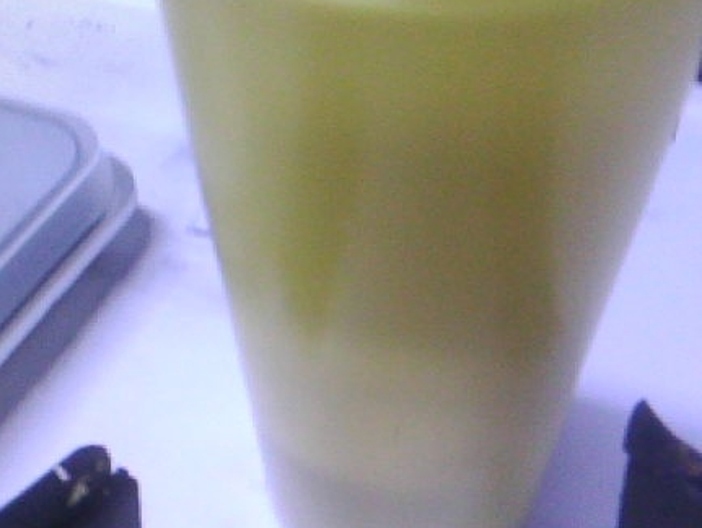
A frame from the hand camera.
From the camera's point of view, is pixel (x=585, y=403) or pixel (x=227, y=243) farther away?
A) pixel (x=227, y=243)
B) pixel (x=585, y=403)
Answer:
B
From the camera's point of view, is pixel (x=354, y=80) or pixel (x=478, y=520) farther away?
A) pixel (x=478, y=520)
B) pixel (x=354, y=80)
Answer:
A
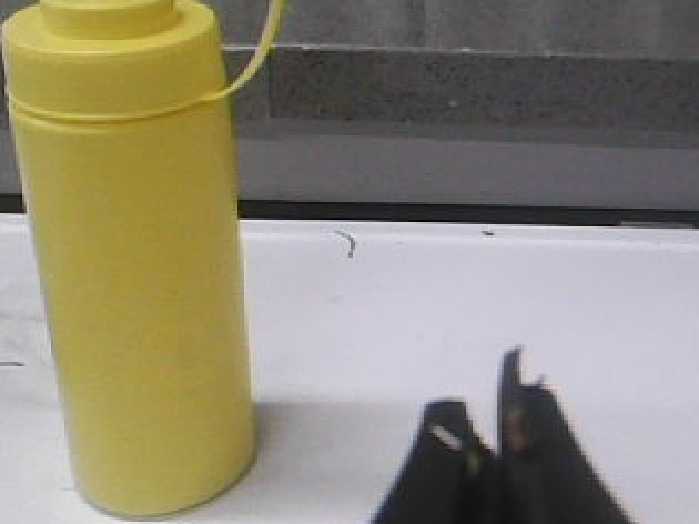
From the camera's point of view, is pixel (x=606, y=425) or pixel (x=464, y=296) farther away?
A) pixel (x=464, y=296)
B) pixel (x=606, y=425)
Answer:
A
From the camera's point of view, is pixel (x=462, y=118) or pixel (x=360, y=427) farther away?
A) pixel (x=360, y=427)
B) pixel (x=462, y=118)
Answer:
B
